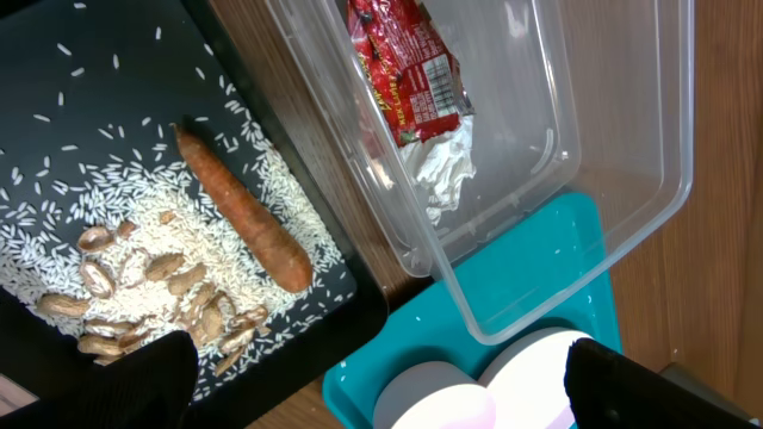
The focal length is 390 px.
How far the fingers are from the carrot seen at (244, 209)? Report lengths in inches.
roughly 6.7 in
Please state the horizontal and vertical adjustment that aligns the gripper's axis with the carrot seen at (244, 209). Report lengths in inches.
The sideways and vertical offset from the gripper's axis to the carrot seen at (244, 209) is 3.3 in left and 1.1 in down.
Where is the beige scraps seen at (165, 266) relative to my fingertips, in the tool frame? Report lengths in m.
It's 0.135 m left, 0.061 m down and 0.130 m forward in the gripper's frame.
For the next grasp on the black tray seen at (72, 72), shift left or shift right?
Left for the black tray seen at (72, 72).
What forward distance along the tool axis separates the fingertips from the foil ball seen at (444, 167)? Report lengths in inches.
Approx. 6.7 in.
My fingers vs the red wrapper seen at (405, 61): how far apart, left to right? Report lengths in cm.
Should be 1.4 cm right.
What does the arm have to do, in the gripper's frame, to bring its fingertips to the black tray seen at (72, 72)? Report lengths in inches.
In the end effector's own frame, reaching the black tray seen at (72, 72) takes a move of 6.2 in left, 2.1 in up and 5.4 in forward.
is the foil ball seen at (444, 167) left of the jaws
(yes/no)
no
